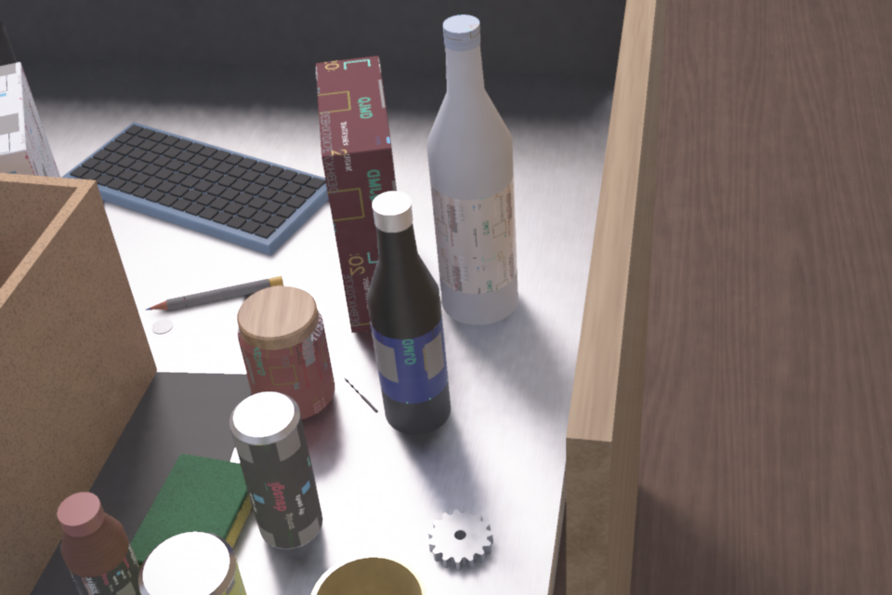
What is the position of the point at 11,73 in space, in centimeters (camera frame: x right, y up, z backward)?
(-41.7, 21.4, -112.2)

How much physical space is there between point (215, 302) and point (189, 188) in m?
0.186

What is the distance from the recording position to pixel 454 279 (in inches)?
43.23

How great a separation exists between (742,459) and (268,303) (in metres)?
1.224

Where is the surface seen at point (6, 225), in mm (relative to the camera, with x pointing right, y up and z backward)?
(-379, 62, -1008)

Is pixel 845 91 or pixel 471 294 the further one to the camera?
pixel 845 91

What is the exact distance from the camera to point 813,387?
2.120 meters

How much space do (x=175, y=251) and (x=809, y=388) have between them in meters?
1.305

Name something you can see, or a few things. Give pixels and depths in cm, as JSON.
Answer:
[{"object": "can", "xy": [277, 469], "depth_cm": 87.6}]

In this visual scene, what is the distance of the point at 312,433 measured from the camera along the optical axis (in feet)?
3.401

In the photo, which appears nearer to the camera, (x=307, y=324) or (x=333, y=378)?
(x=307, y=324)

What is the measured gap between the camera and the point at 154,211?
1.287 meters

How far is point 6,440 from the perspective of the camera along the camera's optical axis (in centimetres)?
87.3

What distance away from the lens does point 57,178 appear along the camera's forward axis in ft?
3.183

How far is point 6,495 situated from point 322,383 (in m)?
0.281

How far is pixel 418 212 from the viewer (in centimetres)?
127.0

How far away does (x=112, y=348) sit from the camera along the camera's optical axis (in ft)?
3.345

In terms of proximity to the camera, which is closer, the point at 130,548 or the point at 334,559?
the point at 130,548
